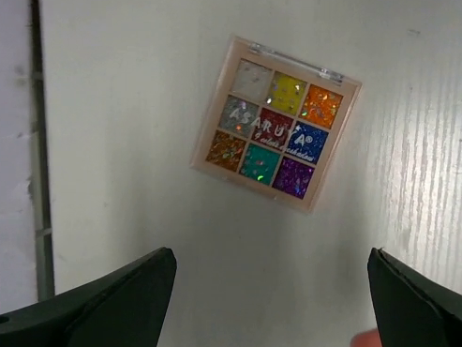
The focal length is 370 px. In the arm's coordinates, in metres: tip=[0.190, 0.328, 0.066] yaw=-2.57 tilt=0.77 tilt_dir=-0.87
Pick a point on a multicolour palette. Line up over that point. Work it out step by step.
Multicolour palette: at (276, 124)
Where the gripper would land: (286, 234)
Offset right in the picture: about -0.005 m
Offset up in the picture: about 0.059 m
Picture right, in the arm's axes = (cos(yaw), sin(yaw)) = (cos(-2.57), sin(-2.57)) = (-0.841, -0.541)
Picture up, in the arm's axes = (-sin(yaw), cos(yaw)) = (0.541, -0.841)
Move = offset right * picture right + offset up * picture up = -0.005 * (-0.841, -0.541) + 0.059 * (0.541, -0.841) = (0.036, -0.047) m
Goal = tip + move = (0.190, 0.328) + (0.036, -0.047) = (0.226, 0.281) m
Distance to move = sqrt(0.036^2 + (-0.047)^2) = 0.059 m
Lined up to begin with (within 0.02 m)? 0.059 >= 0.02, so no
